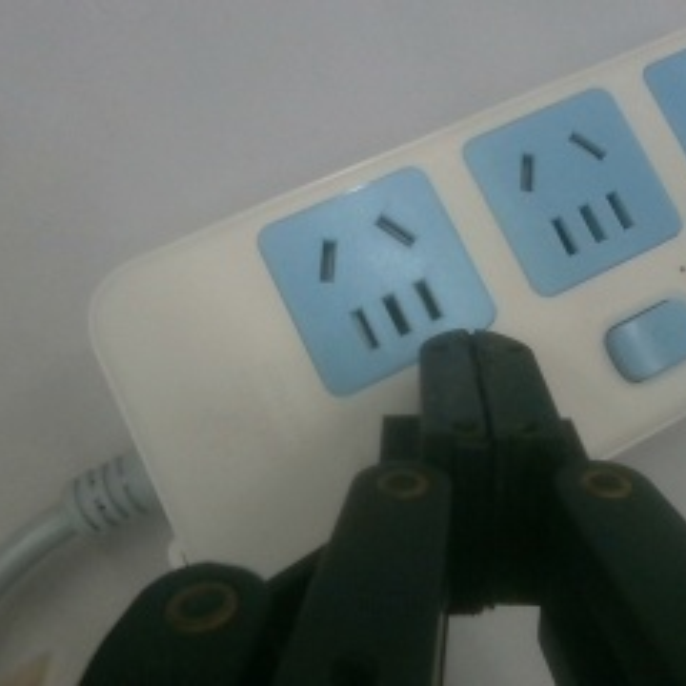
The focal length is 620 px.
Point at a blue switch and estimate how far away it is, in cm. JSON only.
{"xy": [655, 338], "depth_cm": 11.6}
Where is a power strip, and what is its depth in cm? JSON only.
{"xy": [678, 212], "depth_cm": 12.2}
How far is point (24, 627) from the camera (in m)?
0.125
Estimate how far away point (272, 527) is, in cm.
10.5
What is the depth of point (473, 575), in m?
0.081
